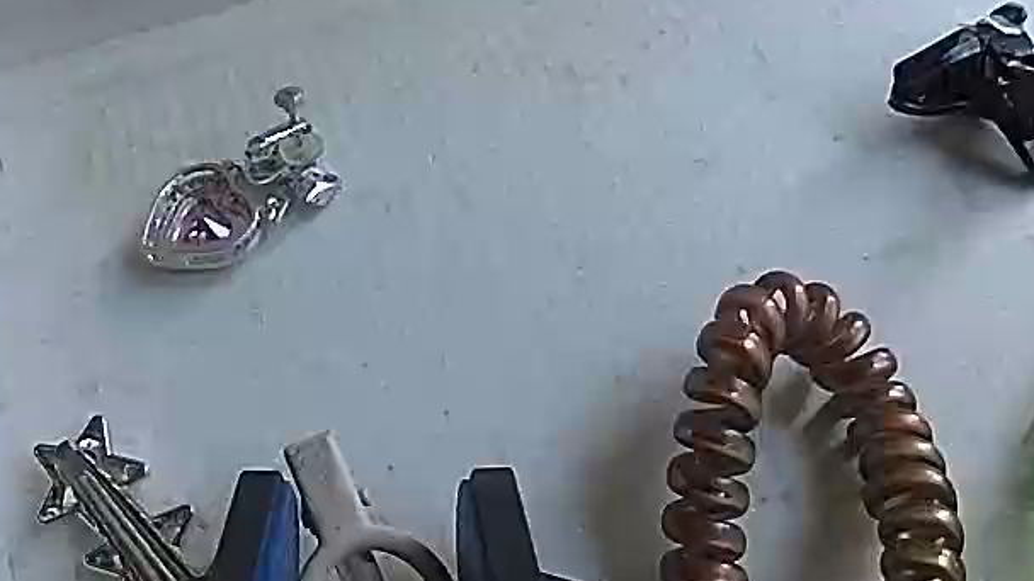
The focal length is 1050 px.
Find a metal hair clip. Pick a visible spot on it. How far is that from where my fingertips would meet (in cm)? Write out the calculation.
Where the fingertips would meet: at (376, 505), depth ≈ 13.1 cm
Metal hair clip: at (211, 209), depth ≈ 16.4 cm
Ahead = object depth - fingertip depth = 16.4 - 13.1 = 3.3 cm
Right of the fingertips ≈ -2.6 cm
Down from the fingertips ≈ -3.8 cm
Total distance = √(ahead² + right² + down²) = √(3.3² + (-2.6)² + (-3.8)²) = 5.7 cm
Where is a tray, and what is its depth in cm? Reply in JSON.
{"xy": [589, 33], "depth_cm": 18.5}
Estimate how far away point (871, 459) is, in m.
0.125
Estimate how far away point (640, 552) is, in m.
0.132
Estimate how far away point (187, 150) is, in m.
0.176
